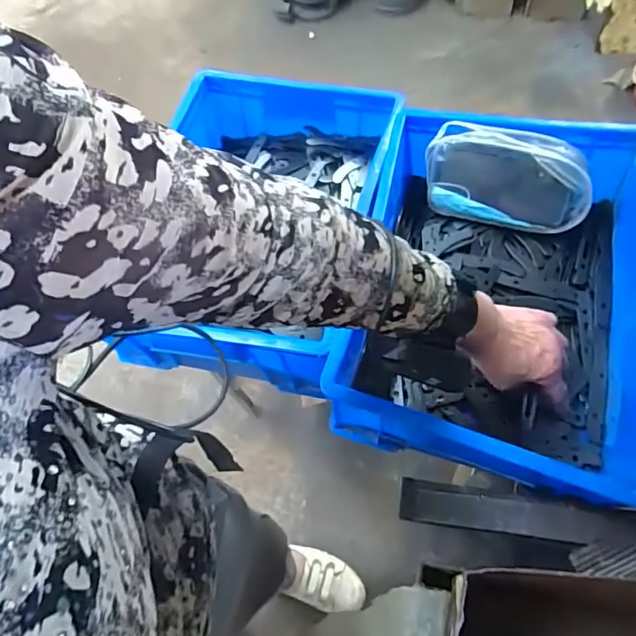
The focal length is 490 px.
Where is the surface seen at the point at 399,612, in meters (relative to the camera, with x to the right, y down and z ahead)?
(0.067, 0.231, 0.414)

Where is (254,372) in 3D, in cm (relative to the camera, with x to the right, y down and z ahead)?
(-7.2, 5.9, 58.7)

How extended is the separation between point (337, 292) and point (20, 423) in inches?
7.66

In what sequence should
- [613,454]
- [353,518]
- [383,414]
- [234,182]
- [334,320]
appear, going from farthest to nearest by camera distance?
[353,518]
[613,454]
[383,414]
[334,320]
[234,182]

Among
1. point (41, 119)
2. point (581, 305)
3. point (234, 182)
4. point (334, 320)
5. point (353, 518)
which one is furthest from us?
point (353, 518)

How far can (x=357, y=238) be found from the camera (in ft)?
0.994

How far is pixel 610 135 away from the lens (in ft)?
1.813

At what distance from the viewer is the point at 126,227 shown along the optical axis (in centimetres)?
17.5

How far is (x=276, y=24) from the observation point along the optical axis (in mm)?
2075

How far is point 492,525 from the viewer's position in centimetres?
45.9

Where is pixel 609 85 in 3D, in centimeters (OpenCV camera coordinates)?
(102.9, -82.4, 161.7)

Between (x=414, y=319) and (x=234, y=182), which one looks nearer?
(x=234, y=182)

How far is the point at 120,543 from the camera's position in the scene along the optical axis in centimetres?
19.6

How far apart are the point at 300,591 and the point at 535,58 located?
1.874 meters

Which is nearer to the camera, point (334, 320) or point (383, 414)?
point (334, 320)

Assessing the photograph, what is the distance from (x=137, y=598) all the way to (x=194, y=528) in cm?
18.6

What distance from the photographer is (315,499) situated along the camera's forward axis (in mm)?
1269

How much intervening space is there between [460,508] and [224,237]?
0.374 metres

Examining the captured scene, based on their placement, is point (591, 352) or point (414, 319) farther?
point (591, 352)

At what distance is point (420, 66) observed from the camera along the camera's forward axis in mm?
1915

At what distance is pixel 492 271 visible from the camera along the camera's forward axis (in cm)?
60.5

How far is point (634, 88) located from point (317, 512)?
66.78 inches

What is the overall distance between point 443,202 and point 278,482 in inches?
32.33
